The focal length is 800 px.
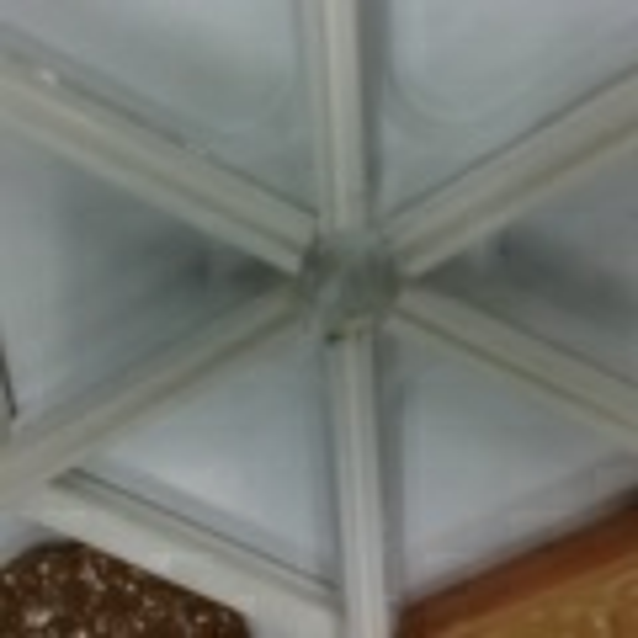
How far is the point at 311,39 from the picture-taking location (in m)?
0.132

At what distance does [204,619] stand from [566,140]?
128mm

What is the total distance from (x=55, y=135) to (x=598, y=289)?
99mm

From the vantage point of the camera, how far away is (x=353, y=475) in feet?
0.520

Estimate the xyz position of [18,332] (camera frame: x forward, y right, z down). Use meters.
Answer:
(0.162, -0.065, -0.002)

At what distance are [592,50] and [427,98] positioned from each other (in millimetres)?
27

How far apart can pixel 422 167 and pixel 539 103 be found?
22 mm

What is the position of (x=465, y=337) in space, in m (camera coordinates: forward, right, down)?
(0.142, 0.021, -0.001)

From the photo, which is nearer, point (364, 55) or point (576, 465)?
point (364, 55)

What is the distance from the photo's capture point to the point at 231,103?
13.9 centimetres

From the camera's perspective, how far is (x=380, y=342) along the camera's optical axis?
0.150 m

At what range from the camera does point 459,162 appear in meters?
0.139

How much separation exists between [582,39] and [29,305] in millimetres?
113

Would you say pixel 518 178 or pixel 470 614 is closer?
pixel 518 178

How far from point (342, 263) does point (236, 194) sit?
0.070ft

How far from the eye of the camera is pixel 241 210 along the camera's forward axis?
134 mm

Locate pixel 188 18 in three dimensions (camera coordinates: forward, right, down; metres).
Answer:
(0.136, -0.026, -0.054)

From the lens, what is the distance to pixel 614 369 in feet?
0.515

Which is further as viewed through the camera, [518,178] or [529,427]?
[529,427]

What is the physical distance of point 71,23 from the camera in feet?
0.448

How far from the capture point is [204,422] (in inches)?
6.65
